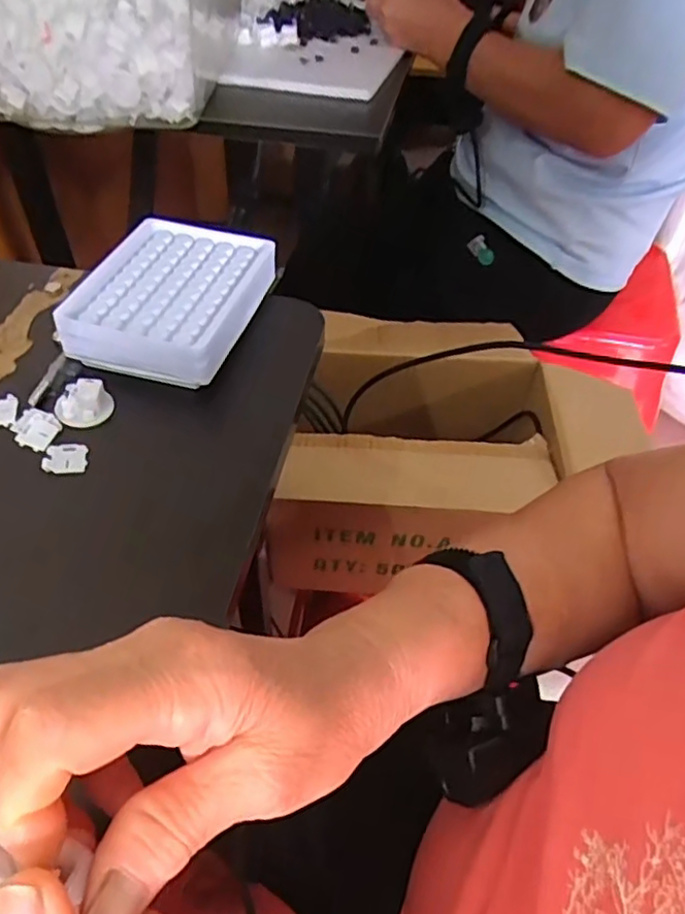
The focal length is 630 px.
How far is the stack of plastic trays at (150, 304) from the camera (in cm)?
41.8
